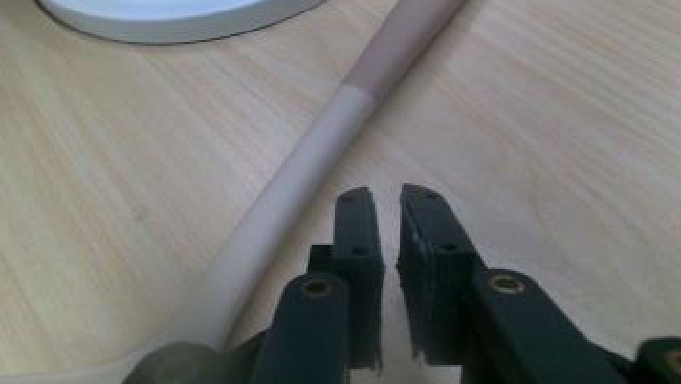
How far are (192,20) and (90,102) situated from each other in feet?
0.18

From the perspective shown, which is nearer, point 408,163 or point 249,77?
point 408,163

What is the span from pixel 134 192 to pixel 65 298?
40mm

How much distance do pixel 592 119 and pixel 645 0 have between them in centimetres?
6.8

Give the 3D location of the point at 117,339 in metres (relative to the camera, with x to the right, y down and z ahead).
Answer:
(-0.067, 0.044, 0.126)

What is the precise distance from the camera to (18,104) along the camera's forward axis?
17.7cm

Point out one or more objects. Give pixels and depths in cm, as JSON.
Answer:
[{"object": "handle", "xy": [328, 148], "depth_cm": 13.7}]

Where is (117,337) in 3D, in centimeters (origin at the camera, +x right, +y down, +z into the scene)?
(-6.7, 4.4, 12.6)

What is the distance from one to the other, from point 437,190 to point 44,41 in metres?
0.19

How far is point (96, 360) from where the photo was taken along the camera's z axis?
0.12 metres

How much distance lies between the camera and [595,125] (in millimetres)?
143

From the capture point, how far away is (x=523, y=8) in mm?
172

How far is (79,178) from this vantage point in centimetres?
15.5

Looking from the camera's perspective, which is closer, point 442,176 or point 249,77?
point 442,176

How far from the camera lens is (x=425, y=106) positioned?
15.4 centimetres

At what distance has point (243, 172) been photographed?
148mm

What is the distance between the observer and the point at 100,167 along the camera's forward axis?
0.16 m

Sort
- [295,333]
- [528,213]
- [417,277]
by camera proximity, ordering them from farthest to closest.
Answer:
[528,213] > [417,277] > [295,333]
